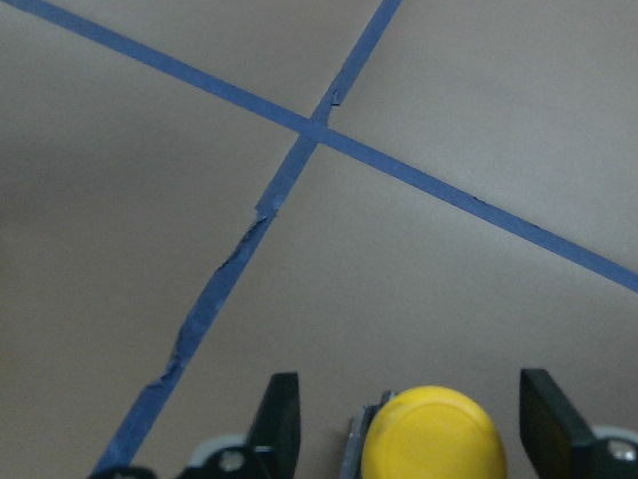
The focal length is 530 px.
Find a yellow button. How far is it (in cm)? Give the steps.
Pixel: (433, 433)
Opposite edges: (367, 432), (496, 432)
Apparent span = 496 - 367 = 129 px
Real span ≈ 3.4 cm
Distance = focal length · real span / apparent span = 530 · 3.4 / 129 = 14.0 cm
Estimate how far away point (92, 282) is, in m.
0.213
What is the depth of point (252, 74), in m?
0.274
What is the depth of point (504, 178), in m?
0.274
